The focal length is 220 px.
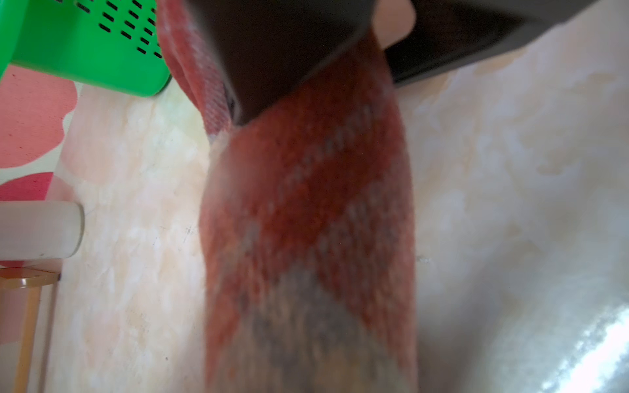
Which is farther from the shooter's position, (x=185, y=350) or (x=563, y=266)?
(x=185, y=350)

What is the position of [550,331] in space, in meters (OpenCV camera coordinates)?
(0.079, 0.043, 0.073)

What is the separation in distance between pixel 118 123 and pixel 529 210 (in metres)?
0.36

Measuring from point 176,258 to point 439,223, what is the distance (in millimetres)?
182

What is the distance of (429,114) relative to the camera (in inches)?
3.84

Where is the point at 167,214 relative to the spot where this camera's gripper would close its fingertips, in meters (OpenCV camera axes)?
(-0.122, -0.033, 0.091)

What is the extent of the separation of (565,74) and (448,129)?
38 millimetres

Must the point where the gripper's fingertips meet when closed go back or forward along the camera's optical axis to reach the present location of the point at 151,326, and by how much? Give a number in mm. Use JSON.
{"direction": "forward", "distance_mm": 84}

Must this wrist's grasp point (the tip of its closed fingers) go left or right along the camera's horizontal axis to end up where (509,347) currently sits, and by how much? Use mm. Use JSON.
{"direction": "right", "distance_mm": 69}

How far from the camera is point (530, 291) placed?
76mm

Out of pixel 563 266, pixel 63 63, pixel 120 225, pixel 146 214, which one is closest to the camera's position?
pixel 563 266

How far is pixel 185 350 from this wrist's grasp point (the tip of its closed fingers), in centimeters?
12.1

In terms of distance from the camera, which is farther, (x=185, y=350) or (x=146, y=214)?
(x=146, y=214)

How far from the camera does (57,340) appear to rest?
0.872 ft

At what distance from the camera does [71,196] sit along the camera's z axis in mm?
297

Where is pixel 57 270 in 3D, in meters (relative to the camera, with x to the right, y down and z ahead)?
(-0.334, 0.096, 0.288)

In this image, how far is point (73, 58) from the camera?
156mm

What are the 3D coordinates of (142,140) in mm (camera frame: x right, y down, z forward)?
(-170, -49, 221)

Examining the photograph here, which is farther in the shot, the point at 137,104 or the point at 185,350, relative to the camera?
the point at 137,104

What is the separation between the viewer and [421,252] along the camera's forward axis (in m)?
0.09

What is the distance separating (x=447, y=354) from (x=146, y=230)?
0.23m

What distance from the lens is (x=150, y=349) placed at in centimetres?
17.6

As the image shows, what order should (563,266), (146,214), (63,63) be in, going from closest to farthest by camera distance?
(563,266)
(63,63)
(146,214)

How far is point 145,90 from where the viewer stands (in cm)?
20.3

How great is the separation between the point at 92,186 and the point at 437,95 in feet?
1.21

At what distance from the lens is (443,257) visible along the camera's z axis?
89mm

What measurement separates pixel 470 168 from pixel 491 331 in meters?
0.06
